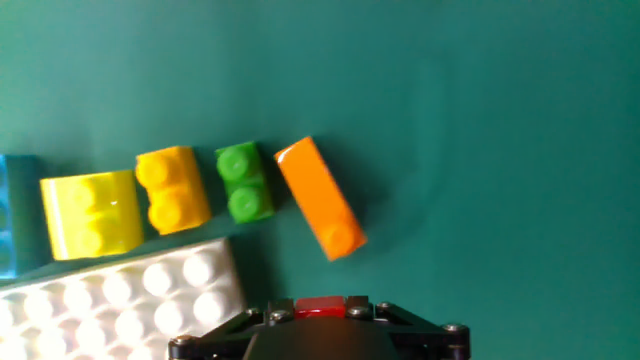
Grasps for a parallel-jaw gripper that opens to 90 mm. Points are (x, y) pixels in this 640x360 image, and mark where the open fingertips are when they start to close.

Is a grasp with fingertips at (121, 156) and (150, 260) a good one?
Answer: No

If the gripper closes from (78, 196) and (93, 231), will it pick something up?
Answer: No

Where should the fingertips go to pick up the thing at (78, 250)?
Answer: [[85, 161], [103, 265]]

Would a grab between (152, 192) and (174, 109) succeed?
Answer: No

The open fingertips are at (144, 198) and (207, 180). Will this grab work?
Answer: Yes

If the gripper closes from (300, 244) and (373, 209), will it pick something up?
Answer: Yes

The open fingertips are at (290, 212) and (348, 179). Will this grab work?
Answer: Yes

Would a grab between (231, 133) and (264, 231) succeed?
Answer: Yes

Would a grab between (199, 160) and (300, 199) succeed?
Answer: No

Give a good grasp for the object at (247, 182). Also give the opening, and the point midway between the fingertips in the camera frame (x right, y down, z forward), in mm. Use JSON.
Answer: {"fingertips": [[216, 190], [277, 174]], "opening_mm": 53, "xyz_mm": [-64, -3, 375]}

